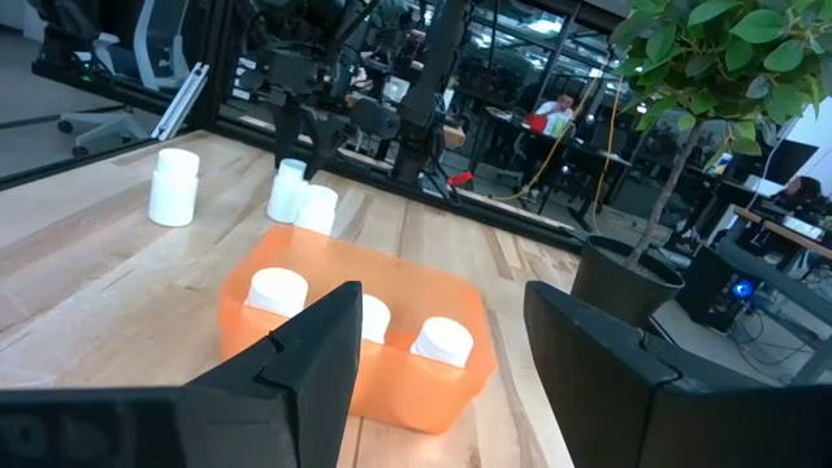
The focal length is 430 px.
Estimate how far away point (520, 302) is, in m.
0.537
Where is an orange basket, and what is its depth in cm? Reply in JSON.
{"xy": [414, 391], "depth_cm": 27.8}
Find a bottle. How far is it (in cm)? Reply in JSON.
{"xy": [174, 182], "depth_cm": 40.3}
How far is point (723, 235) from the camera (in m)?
3.695
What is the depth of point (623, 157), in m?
4.315
